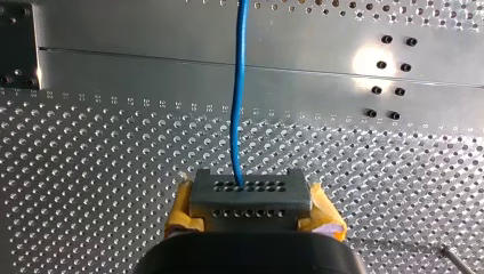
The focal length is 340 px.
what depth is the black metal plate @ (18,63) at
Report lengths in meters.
0.416 metres
